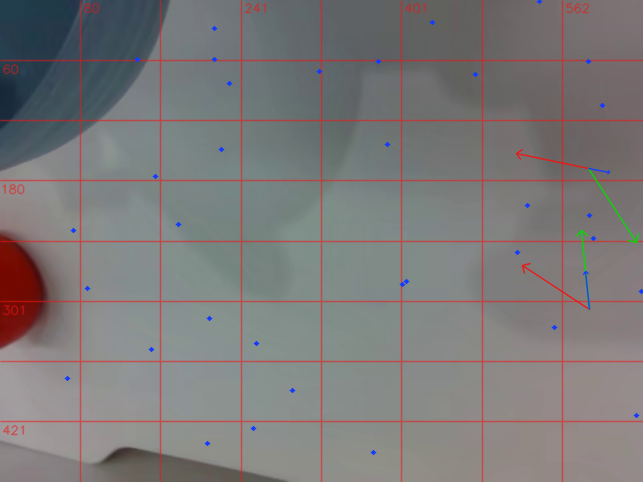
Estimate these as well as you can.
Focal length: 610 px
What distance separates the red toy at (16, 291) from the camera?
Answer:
389mm
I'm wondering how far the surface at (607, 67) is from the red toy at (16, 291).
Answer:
354mm
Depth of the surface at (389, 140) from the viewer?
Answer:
246mm
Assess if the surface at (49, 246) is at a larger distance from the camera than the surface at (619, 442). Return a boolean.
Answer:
true
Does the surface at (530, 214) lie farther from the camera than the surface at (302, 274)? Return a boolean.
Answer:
false
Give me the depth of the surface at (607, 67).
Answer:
200mm
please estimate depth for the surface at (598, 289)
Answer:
227mm
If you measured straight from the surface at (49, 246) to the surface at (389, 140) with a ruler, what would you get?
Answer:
246mm
